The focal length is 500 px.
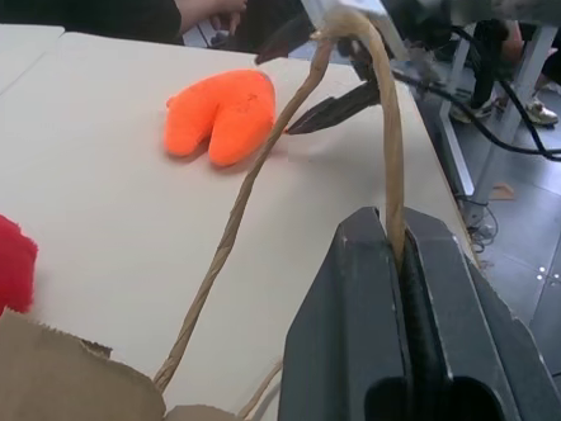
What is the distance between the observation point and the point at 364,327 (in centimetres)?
6.2

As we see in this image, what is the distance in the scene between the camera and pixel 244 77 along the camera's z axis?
0.466 m

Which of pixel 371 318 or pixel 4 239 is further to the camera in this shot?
pixel 4 239

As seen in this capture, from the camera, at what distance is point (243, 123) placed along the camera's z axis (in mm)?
432

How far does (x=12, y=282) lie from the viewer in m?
0.286

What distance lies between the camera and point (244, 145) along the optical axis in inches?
16.69

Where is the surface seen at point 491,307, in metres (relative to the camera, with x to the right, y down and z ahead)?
(0.028, 0.013, 0.066)

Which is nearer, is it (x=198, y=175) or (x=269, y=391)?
(x=269, y=391)

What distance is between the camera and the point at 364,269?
71 mm

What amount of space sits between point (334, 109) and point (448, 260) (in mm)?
360

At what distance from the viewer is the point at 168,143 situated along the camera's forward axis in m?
0.428

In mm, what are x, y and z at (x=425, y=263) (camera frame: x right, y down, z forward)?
(21, 7, 70)

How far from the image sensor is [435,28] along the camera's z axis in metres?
0.355

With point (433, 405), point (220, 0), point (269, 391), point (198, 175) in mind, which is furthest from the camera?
point (220, 0)

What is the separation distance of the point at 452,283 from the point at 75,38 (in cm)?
63.1

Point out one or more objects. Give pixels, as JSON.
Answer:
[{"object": "bag handle", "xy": [259, 166]}]

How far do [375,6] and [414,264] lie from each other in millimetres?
286

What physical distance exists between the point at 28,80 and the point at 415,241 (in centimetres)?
52.9
